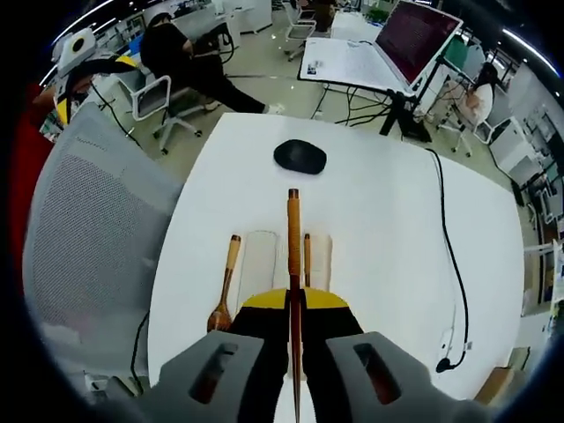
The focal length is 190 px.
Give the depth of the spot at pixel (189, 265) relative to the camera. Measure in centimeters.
27.0

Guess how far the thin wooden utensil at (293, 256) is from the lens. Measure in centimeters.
13.1

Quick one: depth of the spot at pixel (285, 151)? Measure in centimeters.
33.8

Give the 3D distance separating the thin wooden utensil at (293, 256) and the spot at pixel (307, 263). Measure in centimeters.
15.3

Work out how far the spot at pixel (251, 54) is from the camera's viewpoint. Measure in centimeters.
219.1

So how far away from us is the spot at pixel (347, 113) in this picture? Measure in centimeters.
156.5

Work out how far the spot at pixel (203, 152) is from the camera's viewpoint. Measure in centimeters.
36.9

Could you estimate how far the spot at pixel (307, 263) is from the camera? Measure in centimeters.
27.3

